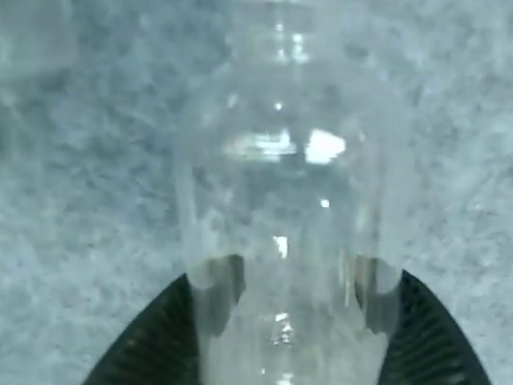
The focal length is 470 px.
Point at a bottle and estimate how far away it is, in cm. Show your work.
Pixel: (279, 161)
Edge pixels: (178, 198), (382, 174)
Size in the image = √((382 - 178)² + (198 - 174)²) = 205 px
True size ≈ 5.2 cm
Distance from the camera = focal length · true size / size in the image = 470 · 5.2 / 205 = 11.9 cm
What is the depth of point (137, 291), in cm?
13.5
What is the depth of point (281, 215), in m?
0.115
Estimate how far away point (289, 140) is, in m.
0.107
